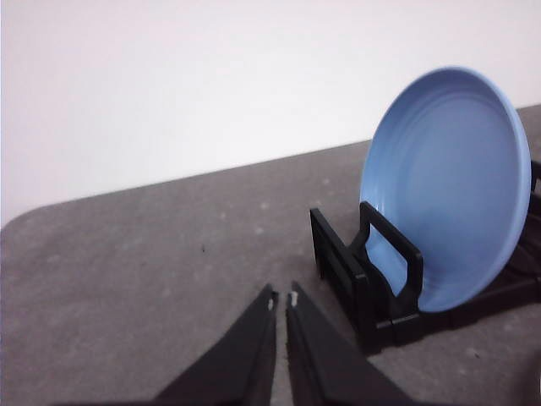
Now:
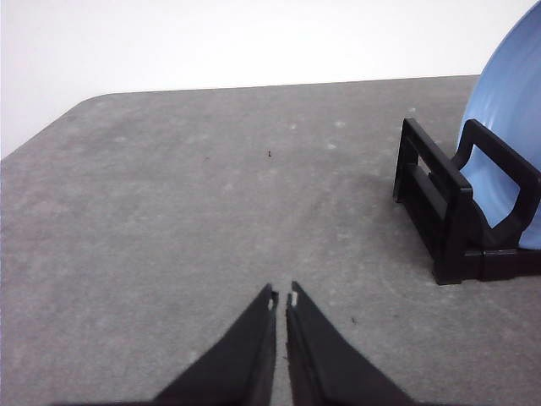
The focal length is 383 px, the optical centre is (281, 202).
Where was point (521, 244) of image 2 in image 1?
[420, 308]
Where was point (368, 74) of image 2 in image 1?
[285, 151]
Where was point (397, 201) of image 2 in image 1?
[321, 278]
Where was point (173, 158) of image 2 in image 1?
[109, 271]
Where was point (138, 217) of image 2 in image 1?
[78, 345]
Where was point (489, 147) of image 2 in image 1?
[380, 227]
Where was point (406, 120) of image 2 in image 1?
[311, 211]
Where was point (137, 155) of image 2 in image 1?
[72, 274]
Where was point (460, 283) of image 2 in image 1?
[380, 353]
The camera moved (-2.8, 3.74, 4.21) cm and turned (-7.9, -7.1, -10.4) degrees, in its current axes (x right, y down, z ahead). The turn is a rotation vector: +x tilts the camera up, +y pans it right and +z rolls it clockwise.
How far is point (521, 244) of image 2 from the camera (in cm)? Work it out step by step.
Same point in image 1: (420, 308)
Lens distortion: small
With the camera's turn undone = (420, 308) rotated by (7.9, 7.1, 10.4) degrees = (453, 285)
Disparity in x = 453 − 521 = -68 px
Pixels from centre = 453 − 281 = 172 px
Depth = (focal length × move right − pixels from centre × move ahead) / disparity = (383 × (-2.8) − 172 × 4.21) / (-68) = (-1072.4 − 724.12) / (-68) = -1796.52 / (-68) = 26.4 cm
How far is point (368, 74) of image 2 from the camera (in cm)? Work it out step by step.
Same point in image 1: (285, 151)
Lens distortion: small
With the camera's turn undone = (285, 151) rotated by (7.9, 7.1, 10.4) degrees = (348, 101)
Disparity in y = 101 − 74 = 27 px
Pixels from centre = 101 − 202 = -101 px
Depth = (focal length × move down − pixels from centre × move ahead) / disparity = (383 × 3.74 − (-101) × 4.21) / 27 = (1432.42 − (-425.21)) / 27 = 1857.63 / 27 = 68.8 cm
